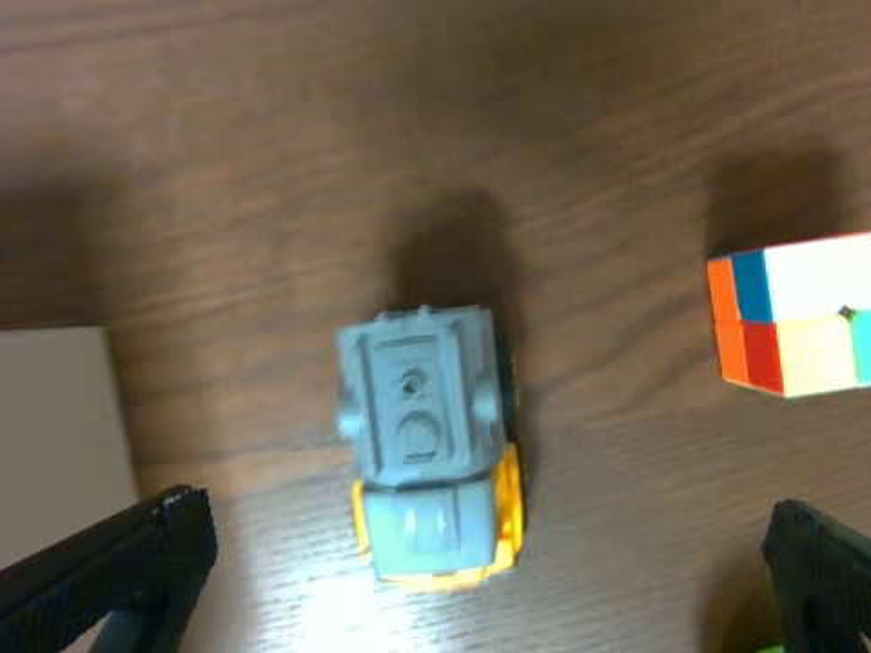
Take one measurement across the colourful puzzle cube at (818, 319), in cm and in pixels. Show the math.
Real size ~ 4.9 cm
Edge pixels: (808, 242), (829, 391)
Apparent size = sqrt((829 - 808)**2 + (391 - 242)**2) = 150 px
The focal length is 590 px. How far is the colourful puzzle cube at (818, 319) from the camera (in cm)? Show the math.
Distance from the camera = focal length * real size / apparent size = 590 * 4.9 / 150 = 19.3 cm
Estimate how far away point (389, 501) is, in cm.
17.1
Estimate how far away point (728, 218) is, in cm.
23.8
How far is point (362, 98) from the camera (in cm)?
23.7
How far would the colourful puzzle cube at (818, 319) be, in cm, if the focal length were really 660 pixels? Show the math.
Distance from the camera = focal length * real size / apparent size = 660 * 4.9 / 150 = 21.6 cm
